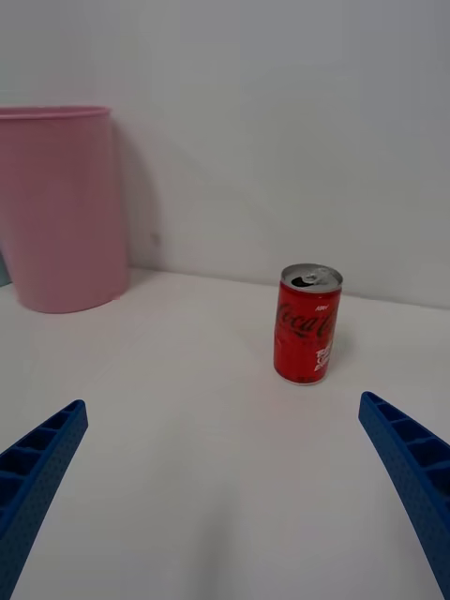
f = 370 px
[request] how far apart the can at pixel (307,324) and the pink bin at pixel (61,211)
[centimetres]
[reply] 28.8 cm or so.
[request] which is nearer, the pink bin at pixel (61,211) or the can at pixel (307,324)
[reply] The can is nearer.
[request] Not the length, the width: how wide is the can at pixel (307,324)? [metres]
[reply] roughly 0.051 m
